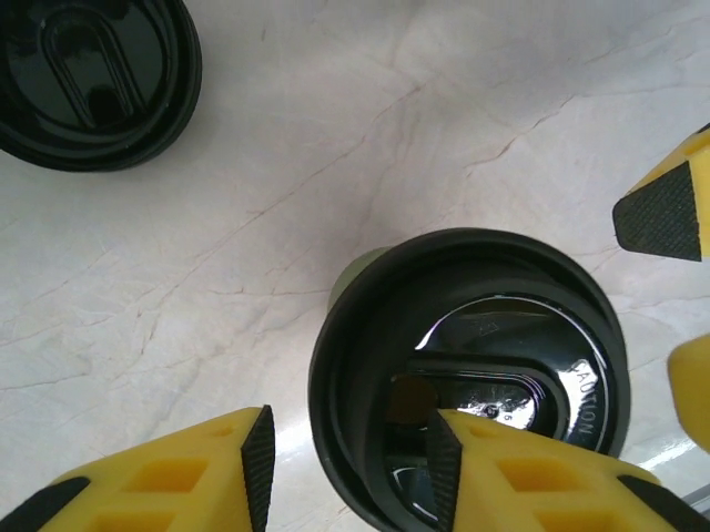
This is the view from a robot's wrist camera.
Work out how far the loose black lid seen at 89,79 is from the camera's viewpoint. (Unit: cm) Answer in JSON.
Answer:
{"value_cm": 17}
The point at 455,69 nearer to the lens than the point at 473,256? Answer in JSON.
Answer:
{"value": false}
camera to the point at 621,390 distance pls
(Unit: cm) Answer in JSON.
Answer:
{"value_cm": 12}
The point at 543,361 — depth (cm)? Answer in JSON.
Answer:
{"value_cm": 11}
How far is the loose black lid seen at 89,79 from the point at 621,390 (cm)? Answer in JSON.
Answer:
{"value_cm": 22}
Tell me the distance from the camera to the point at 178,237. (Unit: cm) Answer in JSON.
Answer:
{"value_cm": 21}
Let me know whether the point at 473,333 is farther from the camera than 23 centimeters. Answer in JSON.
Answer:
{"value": false}
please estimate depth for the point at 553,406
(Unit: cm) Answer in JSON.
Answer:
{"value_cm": 12}
